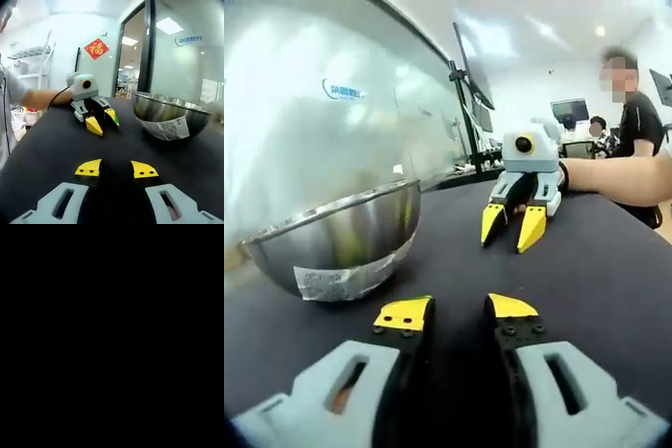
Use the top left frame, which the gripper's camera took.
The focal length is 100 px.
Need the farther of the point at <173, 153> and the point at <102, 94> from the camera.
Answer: The point at <102, 94>
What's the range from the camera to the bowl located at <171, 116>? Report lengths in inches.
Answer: 4.9 in
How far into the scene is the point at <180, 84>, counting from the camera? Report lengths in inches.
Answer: 21.5 in
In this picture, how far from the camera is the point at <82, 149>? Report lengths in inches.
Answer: 5.7 in
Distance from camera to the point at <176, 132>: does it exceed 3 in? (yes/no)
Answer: Yes
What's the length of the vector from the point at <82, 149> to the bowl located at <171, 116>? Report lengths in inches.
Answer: 5.7 in
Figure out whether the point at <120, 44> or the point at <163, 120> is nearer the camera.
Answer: The point at <163, 120>
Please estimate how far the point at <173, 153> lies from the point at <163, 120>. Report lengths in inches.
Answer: 2.8 in
